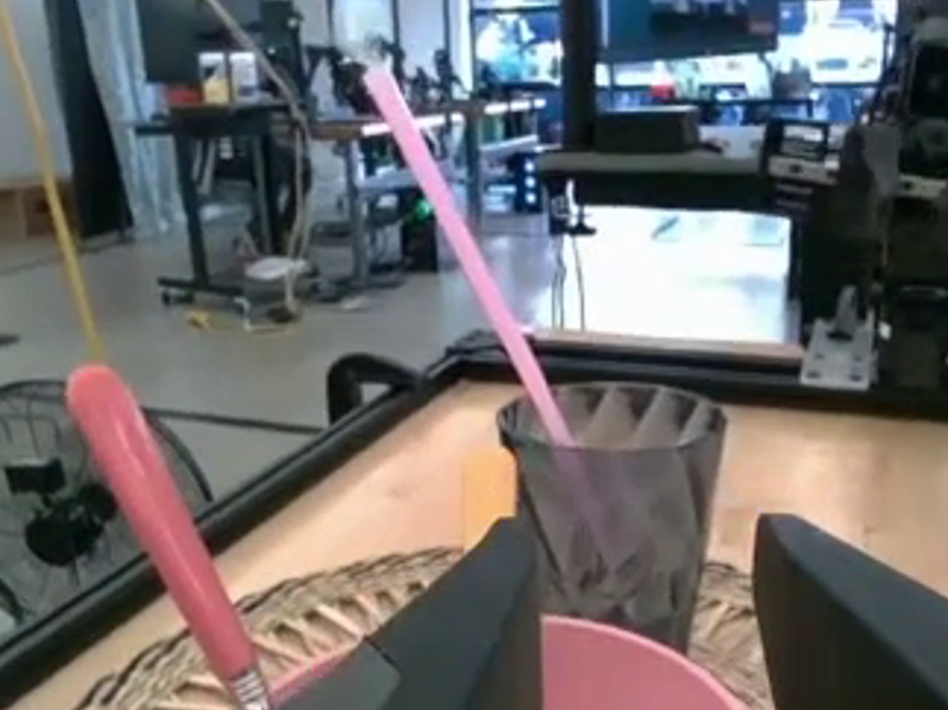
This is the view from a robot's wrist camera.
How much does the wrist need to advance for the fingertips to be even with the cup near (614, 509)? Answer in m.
0.209
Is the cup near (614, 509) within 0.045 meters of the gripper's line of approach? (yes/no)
No
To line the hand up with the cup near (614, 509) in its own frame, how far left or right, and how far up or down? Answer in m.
right: 0.011, down: 0.105
